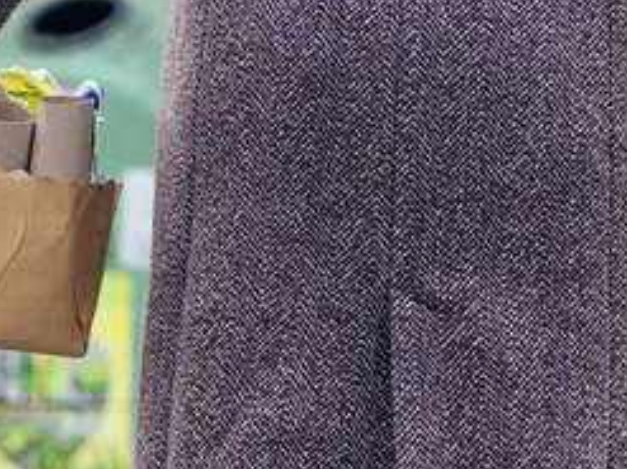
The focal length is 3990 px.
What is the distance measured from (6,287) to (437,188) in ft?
1.35

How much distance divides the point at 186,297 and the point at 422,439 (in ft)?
0.81

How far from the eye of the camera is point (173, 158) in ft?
10.8

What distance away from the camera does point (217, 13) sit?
10.7 feet

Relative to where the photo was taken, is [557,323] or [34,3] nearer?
[557,323]

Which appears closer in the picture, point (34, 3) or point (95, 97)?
point (95, 97)

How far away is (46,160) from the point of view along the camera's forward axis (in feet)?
11.1

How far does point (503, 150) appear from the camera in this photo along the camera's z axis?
10.4ft

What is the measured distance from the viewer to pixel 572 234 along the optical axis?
3189 millimetres

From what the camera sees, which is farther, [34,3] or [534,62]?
[34,3]

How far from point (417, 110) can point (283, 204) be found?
137 millimetres

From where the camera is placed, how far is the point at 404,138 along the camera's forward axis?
317 centimetres

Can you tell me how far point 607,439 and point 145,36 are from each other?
6.32 metres

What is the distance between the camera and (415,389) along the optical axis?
10.4 feet

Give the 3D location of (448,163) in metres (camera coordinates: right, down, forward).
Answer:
(0.11, -0.06, 3.17)

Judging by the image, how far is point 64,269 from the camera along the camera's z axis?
11.1ft

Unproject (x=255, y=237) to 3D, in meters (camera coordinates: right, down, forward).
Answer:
(-0.05, 0.00, 3.22)

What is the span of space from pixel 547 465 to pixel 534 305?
128 millimetres

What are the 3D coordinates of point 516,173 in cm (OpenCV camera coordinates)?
(16, -5, 317)

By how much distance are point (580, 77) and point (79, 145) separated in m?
0.46

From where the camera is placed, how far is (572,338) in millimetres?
3193
